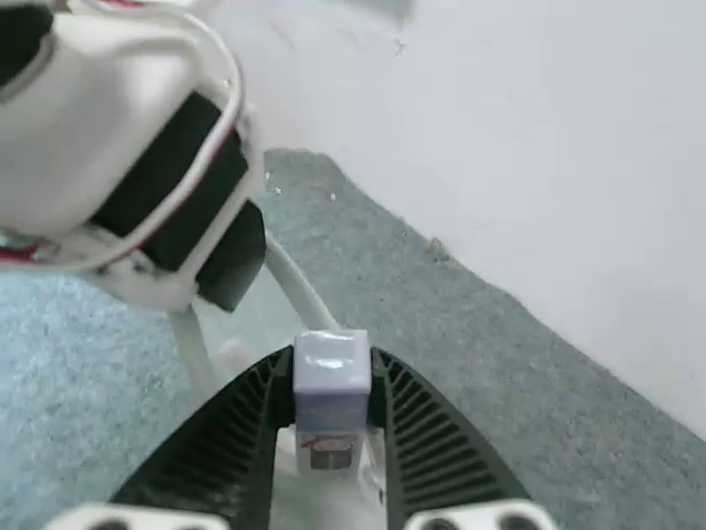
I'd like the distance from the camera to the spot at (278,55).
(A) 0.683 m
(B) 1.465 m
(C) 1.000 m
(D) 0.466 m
A
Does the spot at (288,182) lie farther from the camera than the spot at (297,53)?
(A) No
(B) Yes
A
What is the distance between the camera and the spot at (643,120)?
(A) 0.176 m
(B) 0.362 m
B
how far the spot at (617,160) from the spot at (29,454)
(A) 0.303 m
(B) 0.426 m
B
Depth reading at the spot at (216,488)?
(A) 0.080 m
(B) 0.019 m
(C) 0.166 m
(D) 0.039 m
A
